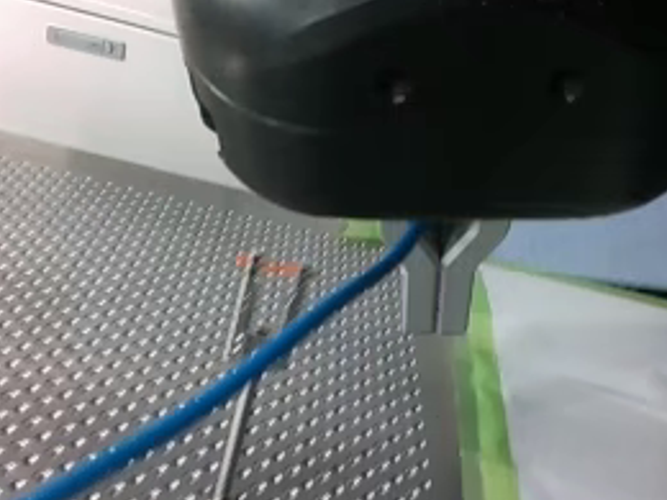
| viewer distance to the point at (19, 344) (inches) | 21.2 |
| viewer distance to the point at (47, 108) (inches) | 50.4 |
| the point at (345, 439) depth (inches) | 20.9 |
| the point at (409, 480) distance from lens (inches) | 20.1 |
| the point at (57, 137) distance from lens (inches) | 51.0 |
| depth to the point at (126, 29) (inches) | 48.3 |
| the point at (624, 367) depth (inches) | 29.0 |
